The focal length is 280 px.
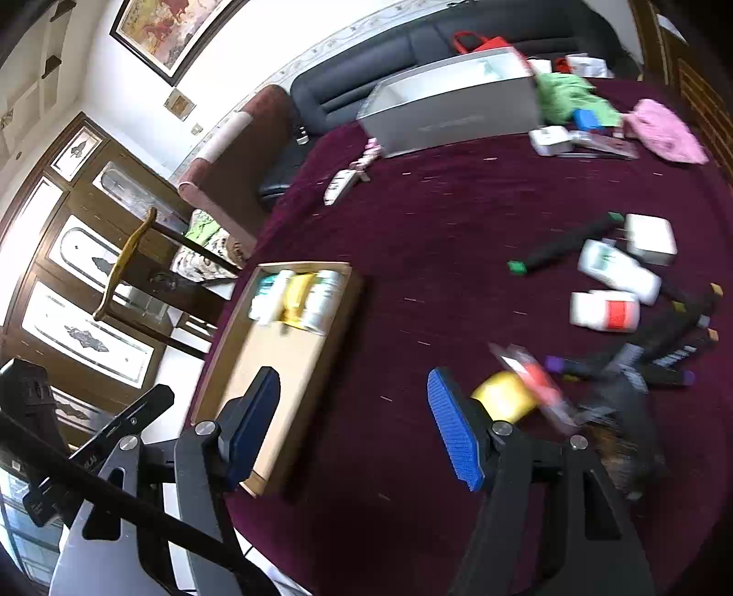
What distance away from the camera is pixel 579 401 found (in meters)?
0.165

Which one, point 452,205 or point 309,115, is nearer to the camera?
point 452,205

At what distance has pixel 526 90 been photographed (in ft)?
0.795

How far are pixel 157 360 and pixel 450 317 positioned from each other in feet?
10.751

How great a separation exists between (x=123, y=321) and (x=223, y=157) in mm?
961

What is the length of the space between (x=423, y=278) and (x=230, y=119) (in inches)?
62.41

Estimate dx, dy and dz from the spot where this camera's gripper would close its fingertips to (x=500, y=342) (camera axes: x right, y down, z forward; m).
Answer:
(0.135, 0.001, 0.103)

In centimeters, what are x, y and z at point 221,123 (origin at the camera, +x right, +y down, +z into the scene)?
(-110.4, -149.9, 184.8)

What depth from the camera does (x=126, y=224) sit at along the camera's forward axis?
7.410ft

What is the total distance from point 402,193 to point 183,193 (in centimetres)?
129.8

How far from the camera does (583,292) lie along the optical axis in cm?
19.9

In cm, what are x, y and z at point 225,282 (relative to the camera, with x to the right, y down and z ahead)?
(-103.9, -15.7, 214.3)

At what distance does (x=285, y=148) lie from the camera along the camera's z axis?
1500 millimetres

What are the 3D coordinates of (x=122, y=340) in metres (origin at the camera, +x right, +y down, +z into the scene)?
(-2.473, 0.423, 2.264)

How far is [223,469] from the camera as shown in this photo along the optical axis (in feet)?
0.207

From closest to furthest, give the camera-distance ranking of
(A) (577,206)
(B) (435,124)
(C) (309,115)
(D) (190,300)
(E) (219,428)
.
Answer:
1. (E) (219,428)
2. (A) (577,206)
3. (B) (435,124)
4. (D) (190,300)
5. (C) (309,115)

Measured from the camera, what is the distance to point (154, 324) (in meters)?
2.572

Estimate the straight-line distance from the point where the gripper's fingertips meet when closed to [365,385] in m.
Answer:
0.171

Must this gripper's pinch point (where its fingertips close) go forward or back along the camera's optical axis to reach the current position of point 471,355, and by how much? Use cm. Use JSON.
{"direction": "forward", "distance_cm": 11.4}

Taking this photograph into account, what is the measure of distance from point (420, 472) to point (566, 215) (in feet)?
1.005

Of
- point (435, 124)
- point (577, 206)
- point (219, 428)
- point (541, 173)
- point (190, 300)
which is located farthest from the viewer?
point (190, 300)

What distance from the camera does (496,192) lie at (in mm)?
303

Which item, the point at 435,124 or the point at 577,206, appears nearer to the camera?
the point at 577,206

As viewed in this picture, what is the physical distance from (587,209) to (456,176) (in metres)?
0.190

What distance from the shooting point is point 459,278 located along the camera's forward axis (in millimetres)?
286

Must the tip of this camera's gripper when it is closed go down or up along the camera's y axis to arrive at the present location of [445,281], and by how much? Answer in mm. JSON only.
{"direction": "up", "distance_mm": 58}

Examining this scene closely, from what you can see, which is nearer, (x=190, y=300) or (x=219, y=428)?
(x=219, y=428)
